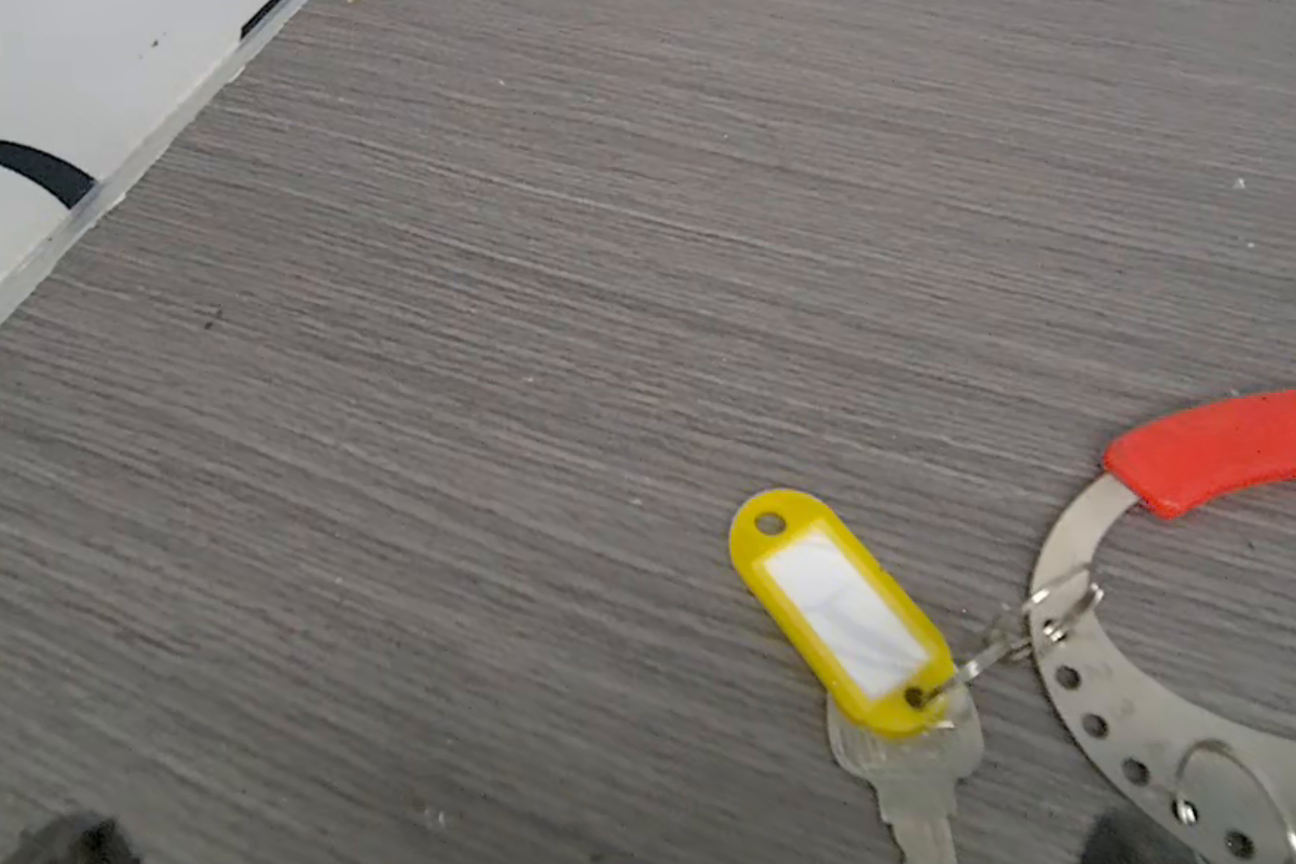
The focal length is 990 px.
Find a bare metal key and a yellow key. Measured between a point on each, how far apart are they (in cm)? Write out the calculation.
Bare metal key: pixel (918, 767), depth ≈ 16.4 cm
Yellow key: pixel (819, 582), depth ≈ 18.4 cm
Gap across the image ≈ 2.6 cm
Depth gap = 18.4 − 16.4 = 2.0 cm
Straight-line distance = √(gap across the image² + depth gap²) = √(2.6² + 2.0²) = 3.3 cm
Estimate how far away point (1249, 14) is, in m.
0.305
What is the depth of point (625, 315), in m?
0.233
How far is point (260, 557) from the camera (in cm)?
19.5
